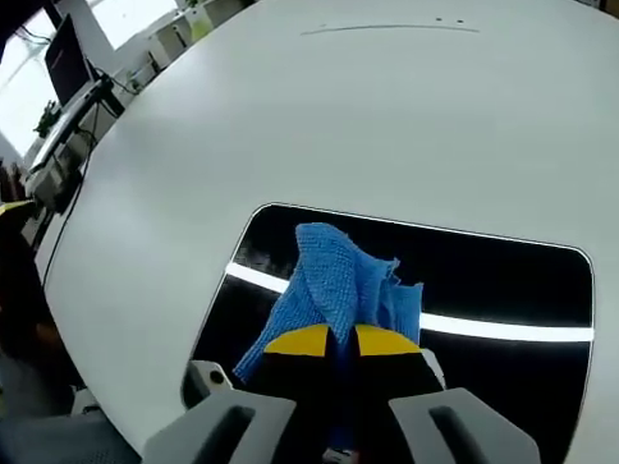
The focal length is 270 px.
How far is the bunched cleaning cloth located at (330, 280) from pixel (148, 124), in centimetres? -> 45.6 centimetres
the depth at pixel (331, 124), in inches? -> 8.9 inches
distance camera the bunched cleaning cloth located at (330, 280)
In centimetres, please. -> 11.3 centimetres
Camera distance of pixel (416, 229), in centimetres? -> 14.9 centimetres
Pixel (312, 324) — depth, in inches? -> 4.3 inches
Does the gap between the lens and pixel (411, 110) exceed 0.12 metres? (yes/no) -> yes
